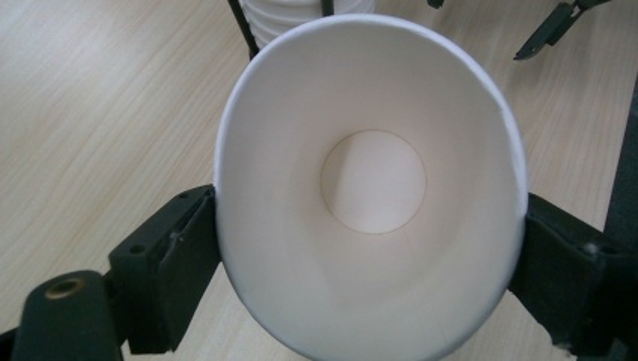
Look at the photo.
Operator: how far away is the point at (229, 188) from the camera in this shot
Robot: approximately 8.7 cm
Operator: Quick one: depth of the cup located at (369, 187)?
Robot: approximately 12.3 cm
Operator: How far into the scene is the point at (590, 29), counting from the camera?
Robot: approximately 28.0 cm
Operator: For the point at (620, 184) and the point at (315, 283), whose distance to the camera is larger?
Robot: the point at (620, 184)
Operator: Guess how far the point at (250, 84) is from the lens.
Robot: approximately 8.2 cm
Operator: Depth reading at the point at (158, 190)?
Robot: approximately 24.0 cm
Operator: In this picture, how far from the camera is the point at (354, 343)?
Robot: approximately 8.0 cm
